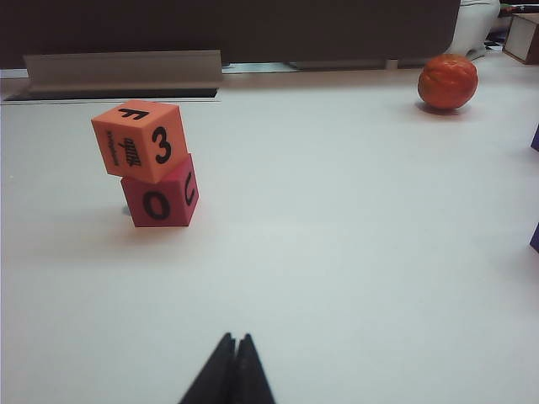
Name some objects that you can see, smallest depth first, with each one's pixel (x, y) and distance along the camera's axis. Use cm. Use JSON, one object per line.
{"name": "orange cube", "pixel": [142, 140], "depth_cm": 30.0}
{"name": "red cube", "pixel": [172, 201], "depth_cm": 33.7}
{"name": "orange fruit", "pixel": [448, 81], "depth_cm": 51.4}
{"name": "black monitor", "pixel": [243, 30], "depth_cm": 69.2}

